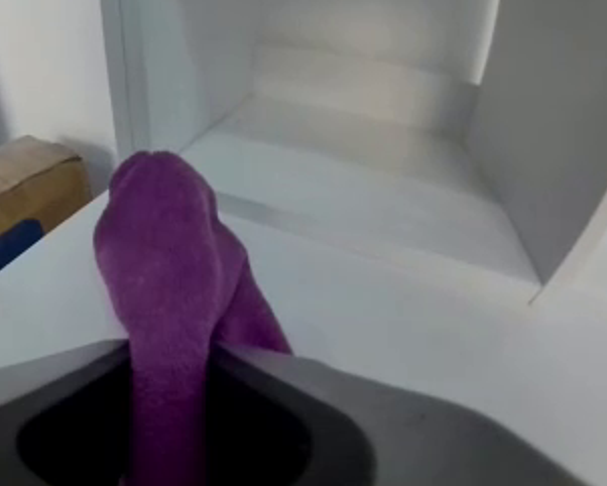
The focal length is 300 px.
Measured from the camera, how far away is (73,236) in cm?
13.8

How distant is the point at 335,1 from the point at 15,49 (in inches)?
24.24

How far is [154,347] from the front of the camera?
0.088 metres

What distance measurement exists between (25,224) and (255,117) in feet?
1.139

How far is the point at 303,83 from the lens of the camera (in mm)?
331

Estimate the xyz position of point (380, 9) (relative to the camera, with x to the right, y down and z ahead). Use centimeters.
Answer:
(9.9, -23.3, 27.9)

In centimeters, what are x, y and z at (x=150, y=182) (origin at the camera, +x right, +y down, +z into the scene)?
(-5.3, -2.1, 9.5)

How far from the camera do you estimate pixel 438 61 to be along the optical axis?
0.998 ft

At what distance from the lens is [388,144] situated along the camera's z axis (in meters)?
0.292

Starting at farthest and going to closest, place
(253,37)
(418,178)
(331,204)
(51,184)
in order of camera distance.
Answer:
(51,184)
(253,37)
(418,178)
(331,204)

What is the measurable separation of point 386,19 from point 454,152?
0.495ft

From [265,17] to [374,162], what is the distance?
0.684 feet

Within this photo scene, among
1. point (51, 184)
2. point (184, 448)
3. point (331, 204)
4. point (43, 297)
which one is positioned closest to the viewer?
point (184, 448)

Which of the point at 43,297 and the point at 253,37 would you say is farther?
the point at 253,37

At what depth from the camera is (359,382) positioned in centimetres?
8.8

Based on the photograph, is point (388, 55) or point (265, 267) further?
point (388, 55)

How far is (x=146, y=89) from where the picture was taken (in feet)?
0.462

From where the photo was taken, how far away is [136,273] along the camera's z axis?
90mm

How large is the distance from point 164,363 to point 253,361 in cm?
2.8

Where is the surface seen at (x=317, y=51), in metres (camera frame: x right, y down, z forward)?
(0.029, -0.207, 0.309)

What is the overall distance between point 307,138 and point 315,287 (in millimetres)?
156

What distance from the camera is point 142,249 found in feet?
0.301
